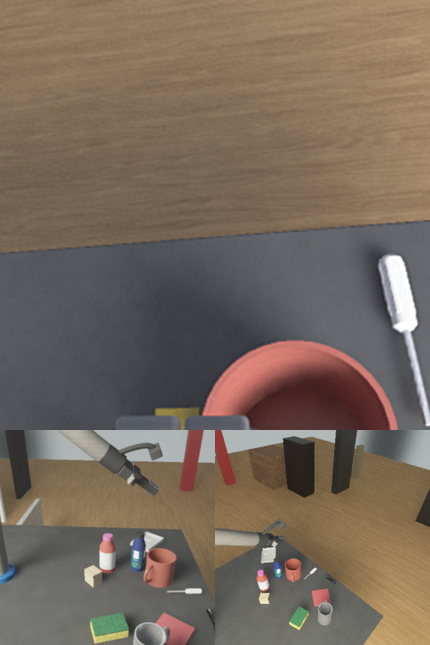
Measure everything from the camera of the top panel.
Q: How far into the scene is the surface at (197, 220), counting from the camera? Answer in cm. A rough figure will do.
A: 119cm.
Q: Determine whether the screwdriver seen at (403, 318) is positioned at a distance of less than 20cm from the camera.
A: No.
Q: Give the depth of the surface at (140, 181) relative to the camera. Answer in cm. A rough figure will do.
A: 125cm, roughly.
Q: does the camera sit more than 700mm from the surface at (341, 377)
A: No.
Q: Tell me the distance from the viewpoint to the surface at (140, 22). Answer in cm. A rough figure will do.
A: Maybe 145cm.
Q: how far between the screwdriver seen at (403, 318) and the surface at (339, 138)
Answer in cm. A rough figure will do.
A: 87cm
